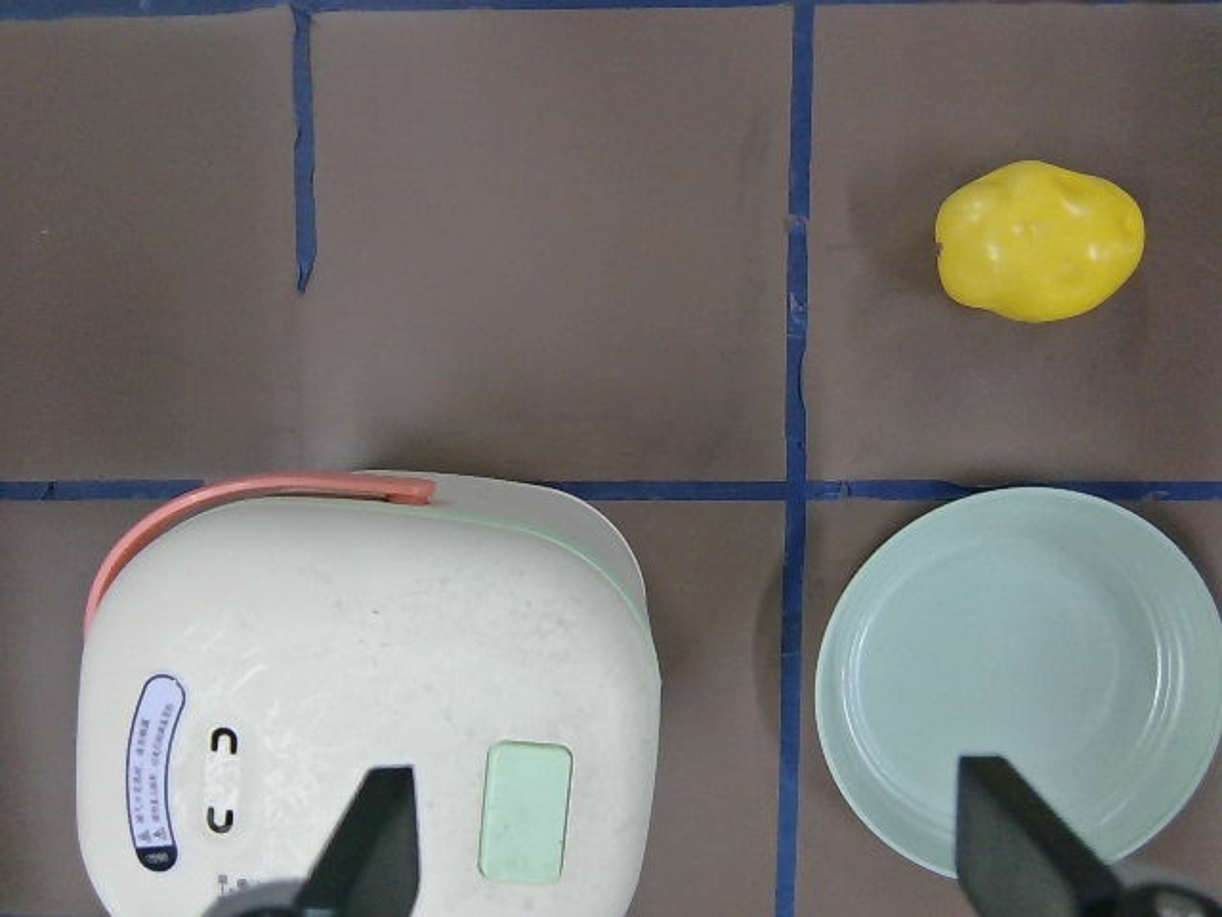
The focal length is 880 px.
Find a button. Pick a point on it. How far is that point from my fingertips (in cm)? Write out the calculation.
Where the fingertips would meet: at (682, 784), depth ~ 16.0 cm
Button: at (527, 778), depth ~ 26.9 cm
Ahead = object depth - fingertip depth = 26.9 - 16.0 = 10.9 cm
Right of the fingertips ~ -4.0 cm
Down from the fingertips ~ 3.9 cm
Total distance = sqrt(ahead**2 + right**2 + down**2) = sqrt(10.9**2 + (-4.0)**2 + 3.9**2) = 12.2 cm
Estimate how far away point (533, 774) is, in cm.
26.9
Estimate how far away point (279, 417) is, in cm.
44.8
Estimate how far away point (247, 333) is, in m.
0.445
